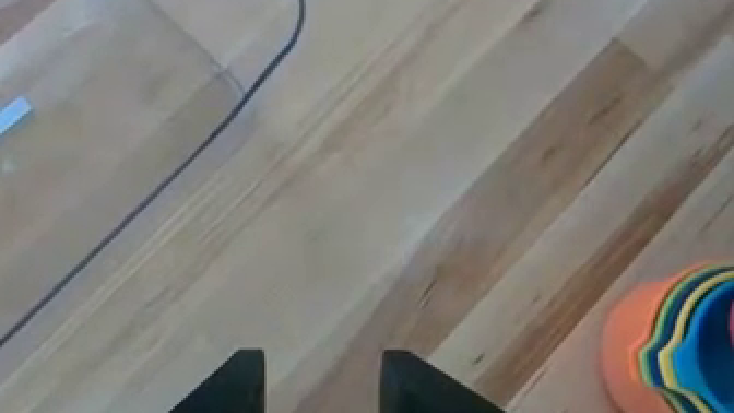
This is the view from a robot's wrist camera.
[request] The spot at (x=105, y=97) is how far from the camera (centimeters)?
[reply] Roughly 35.5 cm.
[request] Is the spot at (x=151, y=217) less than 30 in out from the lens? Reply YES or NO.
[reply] YES.
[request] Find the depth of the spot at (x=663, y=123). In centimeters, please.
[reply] Roughly 41.8 cm.
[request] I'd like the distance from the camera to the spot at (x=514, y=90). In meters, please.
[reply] Roughly 0.404 m.
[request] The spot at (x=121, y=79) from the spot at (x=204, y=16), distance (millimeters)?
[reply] Roughly 57 mm.
